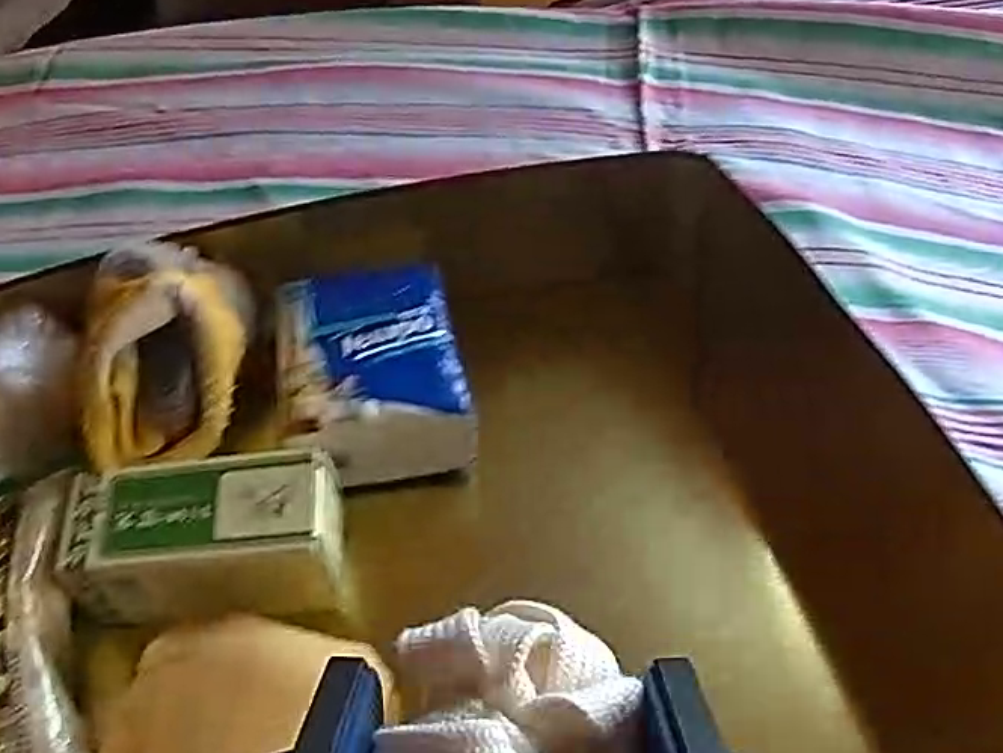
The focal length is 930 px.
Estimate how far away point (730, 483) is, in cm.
27.7
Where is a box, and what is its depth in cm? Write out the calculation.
Location: (371, 381)
Endpoints: (279, 393), (458, 361)
Apparent span = √((458 − 279)² + (393 − 361)²) = 182 px
Actual span ≈ 5.2 cm
Depth = focal length × actual span ÷ apparent span = 930 × 5.2 ÷ 182 = 26.6 cm
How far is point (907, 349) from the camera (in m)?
0.319
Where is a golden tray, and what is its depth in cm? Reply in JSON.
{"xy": [706, 468], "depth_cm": 28.1}
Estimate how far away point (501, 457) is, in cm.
28.5
